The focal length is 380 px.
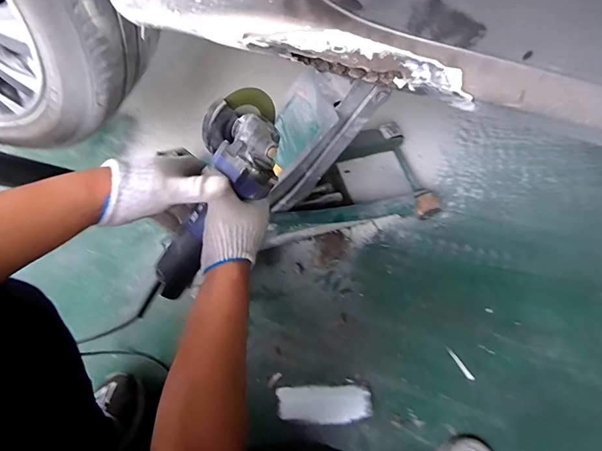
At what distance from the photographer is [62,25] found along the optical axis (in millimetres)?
470

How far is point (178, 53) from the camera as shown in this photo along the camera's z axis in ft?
3.110

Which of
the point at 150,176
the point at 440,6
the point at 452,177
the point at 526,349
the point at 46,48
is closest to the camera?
the point at 440,6

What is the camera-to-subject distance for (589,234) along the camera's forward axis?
0.894 m

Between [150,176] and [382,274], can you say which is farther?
[382,274]

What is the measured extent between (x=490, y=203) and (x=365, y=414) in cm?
57.8

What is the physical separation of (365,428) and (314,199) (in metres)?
0.462

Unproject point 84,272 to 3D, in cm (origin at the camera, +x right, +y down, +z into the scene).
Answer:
(-47.6, 10.3, 81.6)

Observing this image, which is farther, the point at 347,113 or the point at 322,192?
the point at 322,192

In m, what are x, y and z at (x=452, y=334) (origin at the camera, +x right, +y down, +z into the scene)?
(0.322, 0.234, 0.826)

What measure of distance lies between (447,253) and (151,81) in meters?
0.847

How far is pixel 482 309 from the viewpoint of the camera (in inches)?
33.29

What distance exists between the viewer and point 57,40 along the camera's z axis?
49.1 centimetres

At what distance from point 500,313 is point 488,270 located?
0.095 metres

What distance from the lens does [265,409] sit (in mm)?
723

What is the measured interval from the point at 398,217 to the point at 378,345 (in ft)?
0.994

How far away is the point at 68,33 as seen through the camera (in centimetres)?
48.1

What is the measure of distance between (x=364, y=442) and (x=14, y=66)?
86.1 centimetres

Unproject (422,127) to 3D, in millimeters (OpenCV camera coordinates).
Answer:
(333, -268, 1065)

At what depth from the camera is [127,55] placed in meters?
0.571

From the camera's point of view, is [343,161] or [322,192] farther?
[343,161]

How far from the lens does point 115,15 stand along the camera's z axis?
0.501 metres

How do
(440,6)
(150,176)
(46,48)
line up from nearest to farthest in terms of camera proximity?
(440,6)
(150,176)
(46,48)
